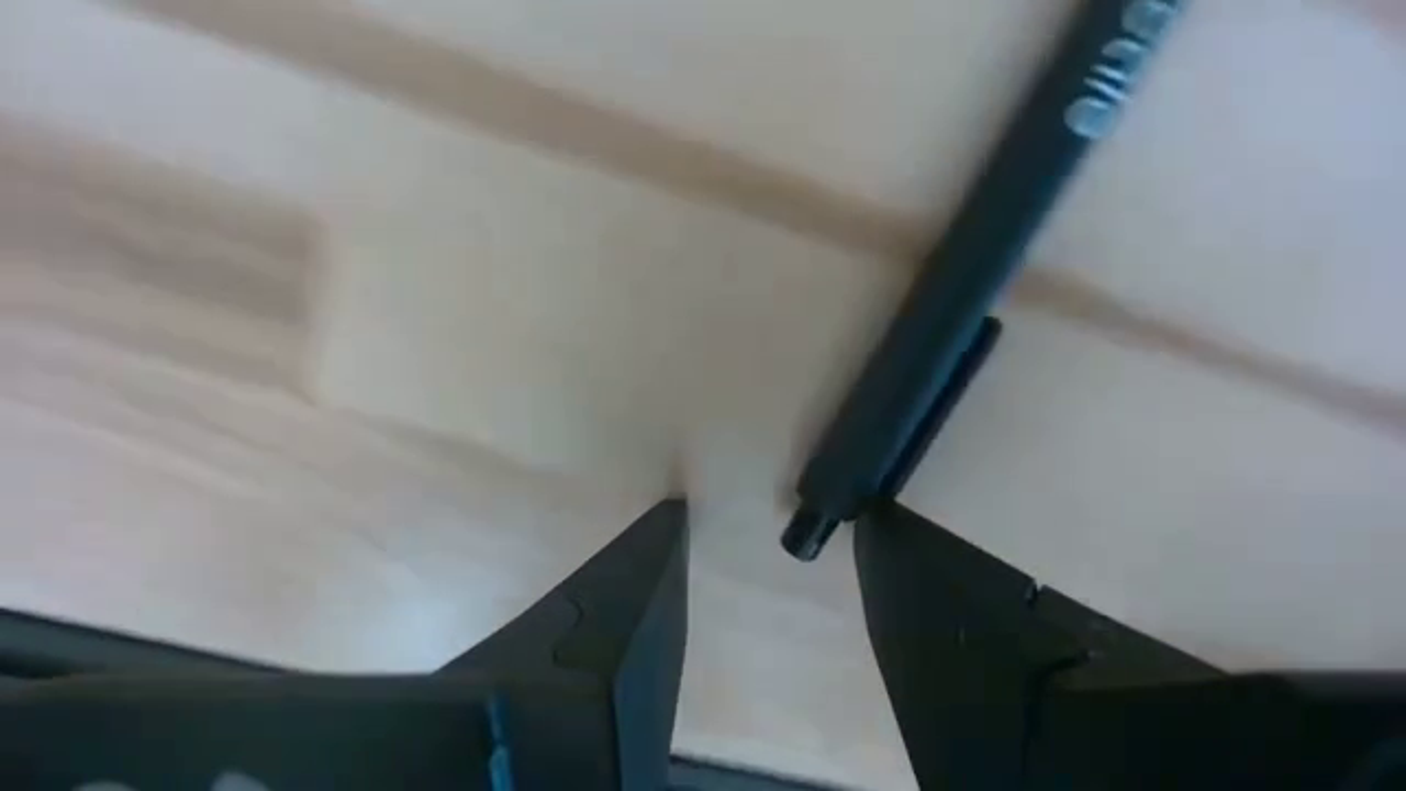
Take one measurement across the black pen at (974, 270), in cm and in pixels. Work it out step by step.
Physical size ~ 1.0 cm
Opposite edges: (933, 245), (1003, 287)
Apparent size = sqrt((1003 - 933)**2 + (287 - 245)**2) = 82 px
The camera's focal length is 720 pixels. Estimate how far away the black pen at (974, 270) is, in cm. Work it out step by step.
Distance from the camera = focal length * physical size / apparent size = 720 * 1.0 / 82 = 8.8 cm
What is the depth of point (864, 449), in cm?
10.1
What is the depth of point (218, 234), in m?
0.092
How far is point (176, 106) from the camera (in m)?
0.085
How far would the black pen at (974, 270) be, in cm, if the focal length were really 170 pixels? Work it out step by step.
Distance from the camera = focal length * physical size / apparent size = 170 * 1.0 / 82 = 2.1 cm
